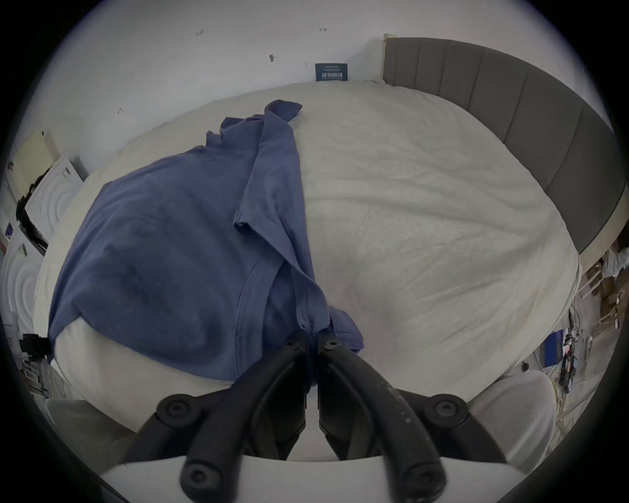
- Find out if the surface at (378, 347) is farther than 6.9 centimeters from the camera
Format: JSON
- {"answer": true}
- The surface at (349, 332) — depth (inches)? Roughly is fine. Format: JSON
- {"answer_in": 4}
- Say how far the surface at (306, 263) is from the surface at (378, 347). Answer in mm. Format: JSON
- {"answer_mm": 80}
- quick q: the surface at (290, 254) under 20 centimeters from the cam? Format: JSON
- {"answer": true}
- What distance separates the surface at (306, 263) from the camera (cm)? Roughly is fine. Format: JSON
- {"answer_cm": 13}
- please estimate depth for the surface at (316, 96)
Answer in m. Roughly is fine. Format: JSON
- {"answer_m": 0.41}
